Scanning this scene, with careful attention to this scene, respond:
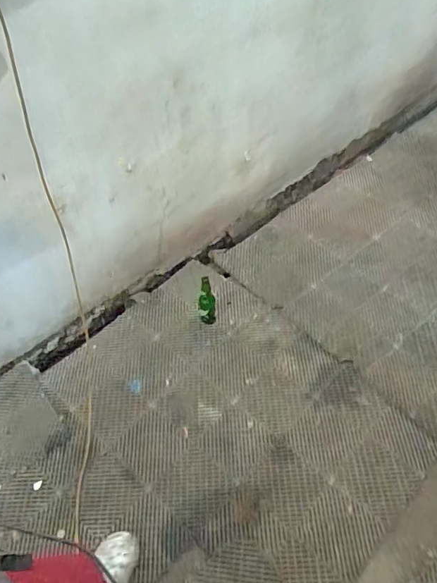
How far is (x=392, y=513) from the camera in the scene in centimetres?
137.5

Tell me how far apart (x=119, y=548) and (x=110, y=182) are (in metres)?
1.10

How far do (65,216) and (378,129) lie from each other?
1959 millimetres

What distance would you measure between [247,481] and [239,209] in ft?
3.68

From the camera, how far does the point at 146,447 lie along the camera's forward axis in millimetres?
1493

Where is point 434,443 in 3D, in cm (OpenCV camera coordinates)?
(67.7, 47.6, 149.8)

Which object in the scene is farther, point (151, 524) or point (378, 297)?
point (378, 297)

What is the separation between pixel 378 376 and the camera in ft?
5.34

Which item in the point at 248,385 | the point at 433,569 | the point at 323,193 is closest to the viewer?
the point at 433,569

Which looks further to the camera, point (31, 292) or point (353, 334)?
point (353, 334)

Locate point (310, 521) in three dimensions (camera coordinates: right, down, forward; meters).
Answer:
(0.270, 0.676, 1.391)

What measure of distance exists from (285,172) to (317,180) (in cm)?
38.5

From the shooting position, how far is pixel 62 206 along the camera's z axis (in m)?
1.45

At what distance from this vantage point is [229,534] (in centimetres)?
134.0

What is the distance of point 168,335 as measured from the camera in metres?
1.78

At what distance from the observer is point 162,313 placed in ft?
6.10

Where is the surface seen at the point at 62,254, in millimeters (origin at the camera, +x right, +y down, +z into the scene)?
(-507, -119, 1532)

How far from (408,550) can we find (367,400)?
1.432 feet

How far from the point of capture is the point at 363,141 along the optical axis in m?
2.66

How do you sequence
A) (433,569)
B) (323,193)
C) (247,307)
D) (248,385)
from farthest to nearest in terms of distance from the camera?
(323,193) → (247,307) → (248,385) → (433,569)

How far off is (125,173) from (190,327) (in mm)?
601

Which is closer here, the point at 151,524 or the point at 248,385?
the point at 151,524

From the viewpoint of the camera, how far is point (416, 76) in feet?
7.66
